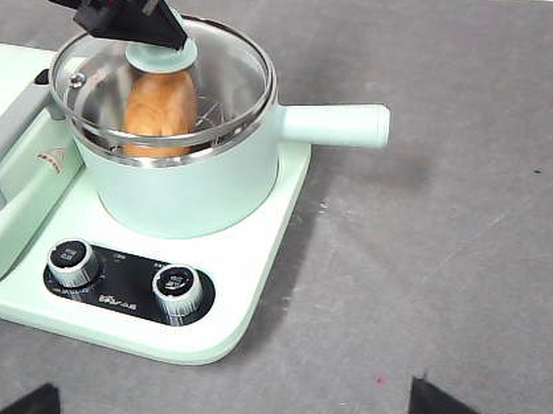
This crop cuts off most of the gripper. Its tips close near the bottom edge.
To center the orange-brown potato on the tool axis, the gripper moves 5.1 centimetres to the left and 2.5 centimetres up.
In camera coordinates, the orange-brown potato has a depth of 42.7 centimetres.
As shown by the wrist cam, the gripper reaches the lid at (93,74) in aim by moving up.
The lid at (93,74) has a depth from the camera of 44.8 centimetres.
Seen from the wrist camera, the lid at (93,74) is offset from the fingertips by 10.6 centimetres to the left.
